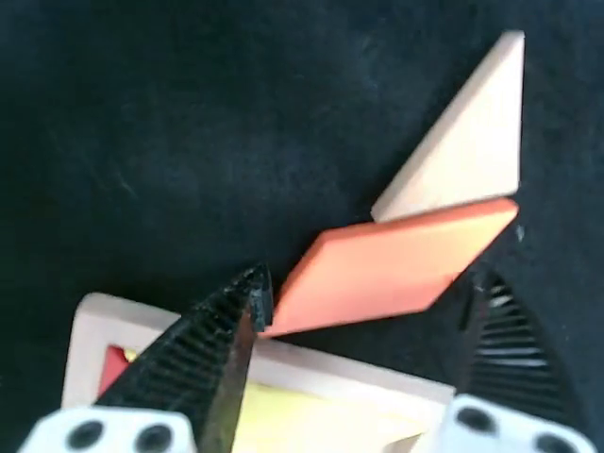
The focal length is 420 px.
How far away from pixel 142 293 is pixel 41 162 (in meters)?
0.04

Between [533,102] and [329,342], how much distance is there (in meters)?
0.09

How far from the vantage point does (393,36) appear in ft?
0.31

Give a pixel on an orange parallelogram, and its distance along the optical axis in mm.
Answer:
(396, 264), 116 mm

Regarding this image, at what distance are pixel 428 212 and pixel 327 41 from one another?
50 mm

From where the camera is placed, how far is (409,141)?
0.11 m

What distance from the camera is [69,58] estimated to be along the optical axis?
93 millimetres

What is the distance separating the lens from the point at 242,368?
0.349 ft

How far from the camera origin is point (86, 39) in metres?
0.09

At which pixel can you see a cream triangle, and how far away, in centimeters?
(467, 156), 10.5 centimeters

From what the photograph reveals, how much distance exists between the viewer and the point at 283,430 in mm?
144

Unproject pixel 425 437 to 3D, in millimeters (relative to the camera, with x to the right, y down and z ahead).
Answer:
(38, 72, 146)

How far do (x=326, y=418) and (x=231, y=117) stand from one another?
0.10m

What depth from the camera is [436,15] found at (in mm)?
93

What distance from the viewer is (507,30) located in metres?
0.10

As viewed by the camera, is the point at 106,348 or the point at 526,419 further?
the point at 106,348

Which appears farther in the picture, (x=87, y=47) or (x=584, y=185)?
(x=584, y=185)

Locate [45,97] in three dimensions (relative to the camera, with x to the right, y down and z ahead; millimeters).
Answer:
(-61, -29, 97)

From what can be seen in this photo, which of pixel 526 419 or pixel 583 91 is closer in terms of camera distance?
pixel 526 419
